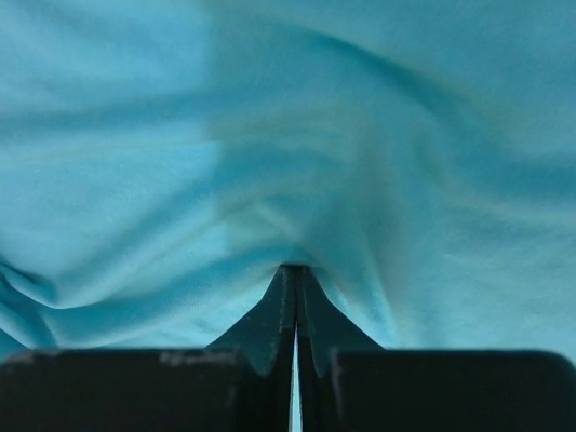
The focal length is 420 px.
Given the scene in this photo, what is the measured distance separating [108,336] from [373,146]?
0.465 feet

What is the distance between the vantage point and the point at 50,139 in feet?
0.466

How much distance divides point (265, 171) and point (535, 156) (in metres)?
0.074

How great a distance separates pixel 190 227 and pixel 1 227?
87 mm

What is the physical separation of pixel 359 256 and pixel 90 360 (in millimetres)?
112

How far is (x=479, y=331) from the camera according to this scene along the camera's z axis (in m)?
0.144

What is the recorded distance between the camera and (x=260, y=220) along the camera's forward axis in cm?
14.0

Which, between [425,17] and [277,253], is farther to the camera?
[277,253]

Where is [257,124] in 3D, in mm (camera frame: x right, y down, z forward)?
(-8, -26, 120)

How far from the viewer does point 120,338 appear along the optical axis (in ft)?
0.603

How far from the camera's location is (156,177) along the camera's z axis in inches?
5.50

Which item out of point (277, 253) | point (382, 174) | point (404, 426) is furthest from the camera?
point (277, 253)

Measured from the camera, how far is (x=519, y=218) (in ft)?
0.384

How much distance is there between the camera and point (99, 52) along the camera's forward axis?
4.72 inches

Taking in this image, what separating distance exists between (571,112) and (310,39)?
0.213 feet

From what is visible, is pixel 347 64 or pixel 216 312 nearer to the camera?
pixel 347 64

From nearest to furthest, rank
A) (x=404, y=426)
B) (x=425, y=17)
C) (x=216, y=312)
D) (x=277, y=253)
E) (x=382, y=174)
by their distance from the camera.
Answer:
(x=404, y=426) < (x=425, y=17) < (x=382, y=174) < (x=277, y=253) < (x=216, y=312)

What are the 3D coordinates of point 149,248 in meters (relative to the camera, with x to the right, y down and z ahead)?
(-0.052, 0.012, 0.159)

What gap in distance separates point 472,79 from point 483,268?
0.196 feet

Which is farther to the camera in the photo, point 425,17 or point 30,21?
point 30,21

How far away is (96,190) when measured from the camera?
0.150 meters

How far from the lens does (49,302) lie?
7.31 inches

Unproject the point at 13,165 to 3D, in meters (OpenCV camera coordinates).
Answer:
(-0.098, -0.018, 0.153)
